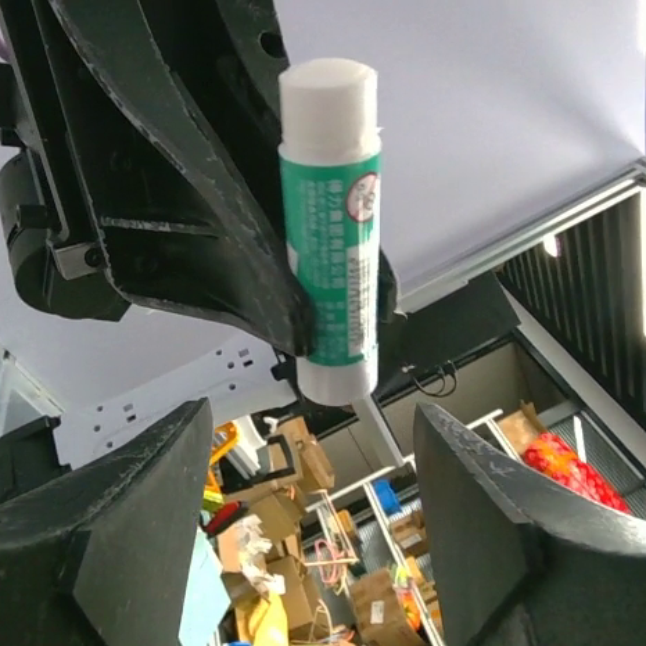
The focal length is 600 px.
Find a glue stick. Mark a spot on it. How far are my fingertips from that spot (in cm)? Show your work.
Where the fingertips would meet: at (308, 414), depth ≈ 14.9 cm
Glue stick: at (329, 151), depth ≈ 10.8 cm
Forward = object depth - fingertip depth = 10.8 - 14.9 = -4.1 cm
Right of the fingertips ≈ 0.4 cm
Down from the fingertips ≈ -5.3 cm
Total distance = sqrt(forward^2 + right^2 + down^2) = sqrt((-4.1)^2 + 0.4^2 + (-5.3)^2) = 6.7 cm
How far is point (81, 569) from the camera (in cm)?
7.0
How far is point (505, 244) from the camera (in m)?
0.91
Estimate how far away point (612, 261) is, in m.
3.75
